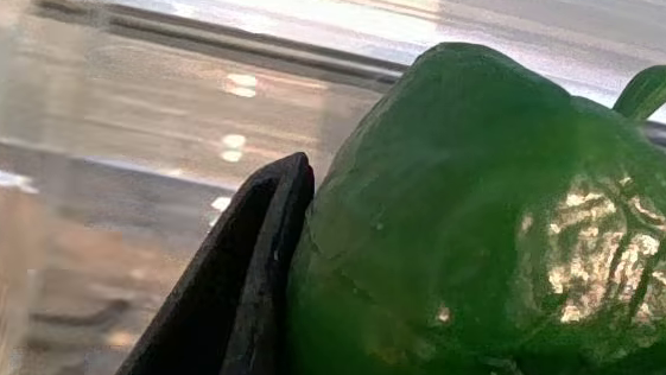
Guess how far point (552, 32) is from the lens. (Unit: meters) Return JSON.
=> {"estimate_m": 0.316}
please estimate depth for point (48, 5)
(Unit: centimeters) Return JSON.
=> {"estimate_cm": 29.4}
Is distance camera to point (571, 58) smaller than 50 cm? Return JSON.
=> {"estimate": true}
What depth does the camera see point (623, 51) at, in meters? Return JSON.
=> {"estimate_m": 0.315}
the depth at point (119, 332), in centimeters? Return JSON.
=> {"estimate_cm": 28.1}
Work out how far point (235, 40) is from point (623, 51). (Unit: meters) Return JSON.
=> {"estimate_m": 0.161}
